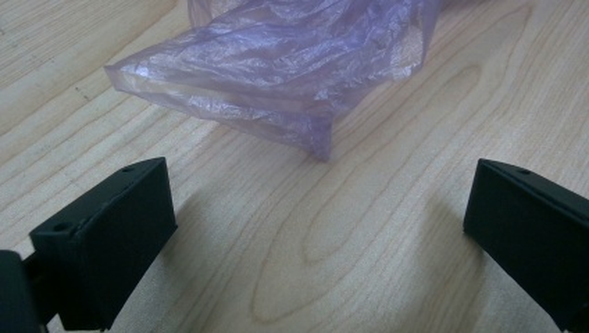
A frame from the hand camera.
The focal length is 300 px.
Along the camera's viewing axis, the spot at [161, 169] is three inches out.
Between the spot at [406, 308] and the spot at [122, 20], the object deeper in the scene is the spot at [122, 20].
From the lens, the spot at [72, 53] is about five inches away.
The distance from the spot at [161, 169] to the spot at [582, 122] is six inches.
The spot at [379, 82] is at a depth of five inches.
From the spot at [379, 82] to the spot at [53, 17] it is six inches.
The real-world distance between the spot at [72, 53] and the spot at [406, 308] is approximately six inches.
